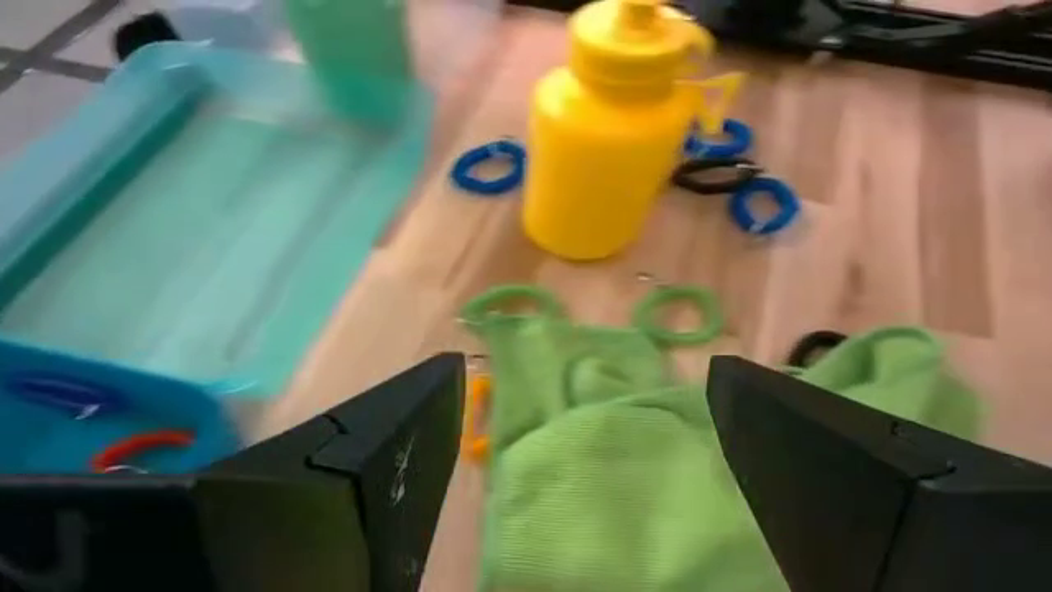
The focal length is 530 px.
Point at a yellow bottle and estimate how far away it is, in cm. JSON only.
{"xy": [618, 101], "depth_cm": 29.0}
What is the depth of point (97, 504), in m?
0.039
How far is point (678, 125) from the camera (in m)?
0.307
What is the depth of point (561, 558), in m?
0.282
